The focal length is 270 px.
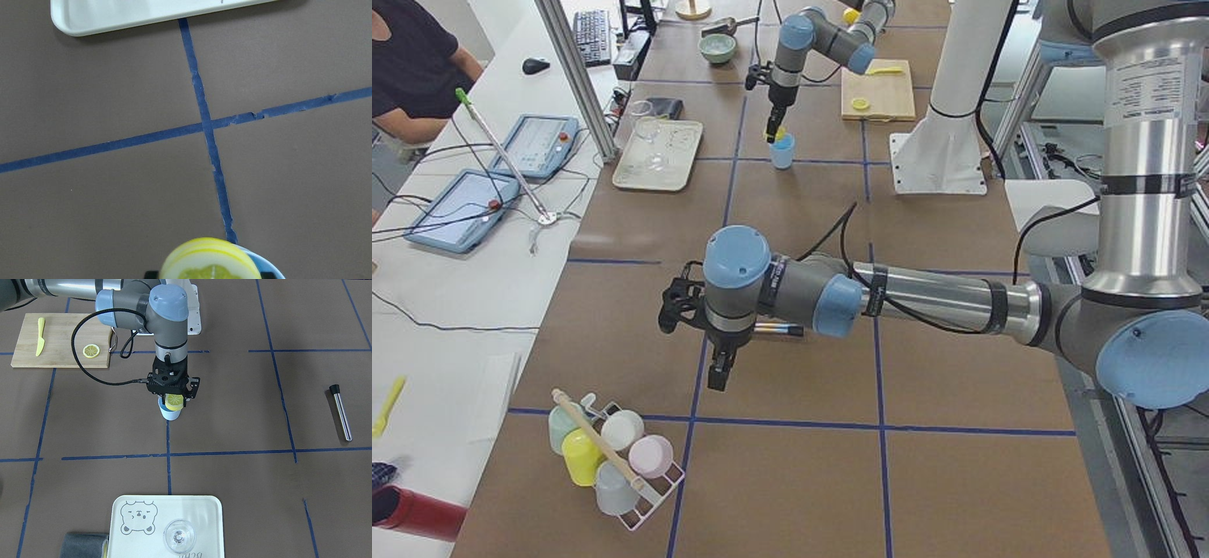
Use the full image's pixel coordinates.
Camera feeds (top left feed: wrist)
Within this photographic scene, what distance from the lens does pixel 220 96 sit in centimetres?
28.7

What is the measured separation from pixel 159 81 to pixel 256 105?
108mm

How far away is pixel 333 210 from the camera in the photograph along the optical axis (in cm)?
25.5

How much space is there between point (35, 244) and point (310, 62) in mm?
342

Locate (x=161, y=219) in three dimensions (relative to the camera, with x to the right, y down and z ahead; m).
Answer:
(-0.025, 0.081, 0.267)

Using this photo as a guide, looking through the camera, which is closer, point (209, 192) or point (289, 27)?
point (209, 192)

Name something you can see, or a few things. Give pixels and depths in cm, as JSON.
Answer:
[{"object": "lemon slice", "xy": [209, 264], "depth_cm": 13.8}]

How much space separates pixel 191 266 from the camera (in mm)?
138

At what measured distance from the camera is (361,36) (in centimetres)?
28.7

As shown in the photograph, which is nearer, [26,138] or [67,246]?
[67,246]

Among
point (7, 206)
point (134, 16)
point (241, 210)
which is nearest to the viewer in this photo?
point (241, 210)

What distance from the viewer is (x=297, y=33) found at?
0.294 meters

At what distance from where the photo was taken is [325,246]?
249 millimetres

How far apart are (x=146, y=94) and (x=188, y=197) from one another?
11.9 centimetres

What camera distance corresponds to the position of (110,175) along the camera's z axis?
28.0cm

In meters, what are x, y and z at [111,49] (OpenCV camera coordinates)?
(-0.087, -0.103, 0.309)

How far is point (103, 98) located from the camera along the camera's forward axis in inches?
11.72

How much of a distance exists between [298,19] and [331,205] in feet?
0.656
